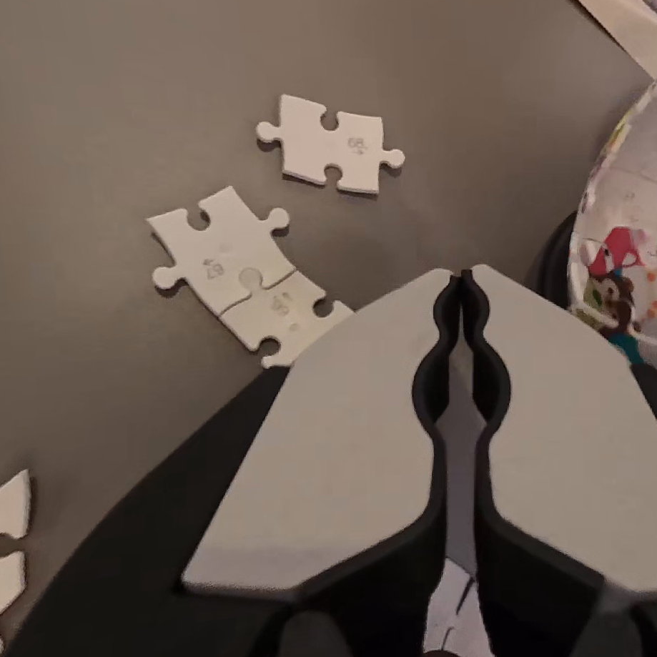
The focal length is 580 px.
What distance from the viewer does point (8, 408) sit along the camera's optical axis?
0.16 meters

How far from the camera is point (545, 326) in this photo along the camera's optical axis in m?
0.10

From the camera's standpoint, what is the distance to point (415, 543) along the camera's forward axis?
0.07m

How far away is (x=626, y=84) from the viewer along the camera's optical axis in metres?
0.20

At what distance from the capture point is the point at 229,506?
77mm

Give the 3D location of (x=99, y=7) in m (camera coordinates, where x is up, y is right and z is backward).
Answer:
(0.087, -0.058, -0.174)

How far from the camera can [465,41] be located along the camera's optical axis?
0.19 m

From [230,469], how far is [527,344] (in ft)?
0.17

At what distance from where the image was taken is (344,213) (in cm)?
17.6

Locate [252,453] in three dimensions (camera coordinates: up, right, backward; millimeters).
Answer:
(-17, -9, -84)

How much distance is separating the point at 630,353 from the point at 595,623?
0.07m

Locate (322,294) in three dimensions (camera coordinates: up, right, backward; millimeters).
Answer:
(10, 0, -168)

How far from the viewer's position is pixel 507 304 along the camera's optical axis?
0.11m

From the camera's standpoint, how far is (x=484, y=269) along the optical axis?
0.12 m
